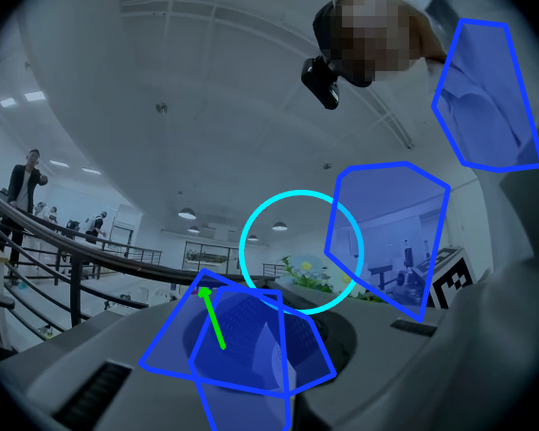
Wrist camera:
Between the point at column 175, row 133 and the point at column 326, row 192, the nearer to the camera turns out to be the point at column 175, row 133.
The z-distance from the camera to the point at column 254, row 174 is 4.1m.
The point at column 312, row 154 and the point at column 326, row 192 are 1.8m apart.
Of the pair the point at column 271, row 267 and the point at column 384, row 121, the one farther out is the point at column 271, row 267.
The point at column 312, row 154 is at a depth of 3.2m.
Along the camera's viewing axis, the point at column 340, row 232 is 5.6m out.
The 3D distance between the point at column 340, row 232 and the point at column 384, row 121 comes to 4.5m.
